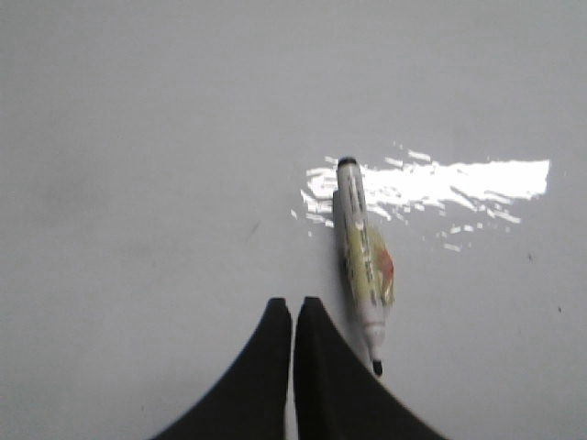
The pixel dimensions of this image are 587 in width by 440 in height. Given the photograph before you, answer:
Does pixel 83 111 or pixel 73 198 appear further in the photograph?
pixel 83 111

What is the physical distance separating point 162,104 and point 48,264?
0.456 ft

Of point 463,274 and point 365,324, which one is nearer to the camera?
point 365,324

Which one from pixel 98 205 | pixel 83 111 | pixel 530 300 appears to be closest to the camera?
pixel 530 300

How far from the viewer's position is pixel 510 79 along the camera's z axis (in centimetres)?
35.9

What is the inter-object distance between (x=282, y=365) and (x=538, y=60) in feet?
1.23

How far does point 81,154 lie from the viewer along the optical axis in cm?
32.5

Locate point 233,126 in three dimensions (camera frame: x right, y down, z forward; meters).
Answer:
(-0.045, -0.056, 0.338)

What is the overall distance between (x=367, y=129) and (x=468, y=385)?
0.599ft

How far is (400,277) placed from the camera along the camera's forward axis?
28.8 cm

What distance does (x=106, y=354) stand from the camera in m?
0.27

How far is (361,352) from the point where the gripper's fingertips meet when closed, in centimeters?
16.7

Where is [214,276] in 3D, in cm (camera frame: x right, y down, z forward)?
(-5.1, 4.7, 28.7)

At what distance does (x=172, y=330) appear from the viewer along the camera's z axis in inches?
10.71

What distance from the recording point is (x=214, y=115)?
342mm

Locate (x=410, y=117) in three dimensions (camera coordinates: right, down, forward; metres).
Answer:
(0.088, -0.064, 0.343)

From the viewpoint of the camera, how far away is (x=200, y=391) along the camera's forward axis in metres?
0.26

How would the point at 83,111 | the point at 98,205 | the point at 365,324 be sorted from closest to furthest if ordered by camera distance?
the point at 365,324
the point at 98,205
the point at 83,111

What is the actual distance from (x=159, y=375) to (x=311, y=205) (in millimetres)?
140

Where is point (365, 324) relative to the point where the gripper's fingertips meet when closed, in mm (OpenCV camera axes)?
(40, 35, 137)

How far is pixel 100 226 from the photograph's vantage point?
0.987ft

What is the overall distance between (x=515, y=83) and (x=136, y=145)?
11.56 inches

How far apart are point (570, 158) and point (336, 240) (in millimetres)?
182

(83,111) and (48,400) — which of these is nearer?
(48,400)

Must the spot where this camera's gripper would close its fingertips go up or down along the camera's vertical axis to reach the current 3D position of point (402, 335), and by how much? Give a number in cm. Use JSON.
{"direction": "down", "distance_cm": 4.7}

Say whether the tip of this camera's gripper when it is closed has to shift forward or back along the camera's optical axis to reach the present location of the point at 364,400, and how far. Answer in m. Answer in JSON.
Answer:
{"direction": "back", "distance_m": 0.044}

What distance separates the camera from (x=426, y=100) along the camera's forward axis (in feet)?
1.15
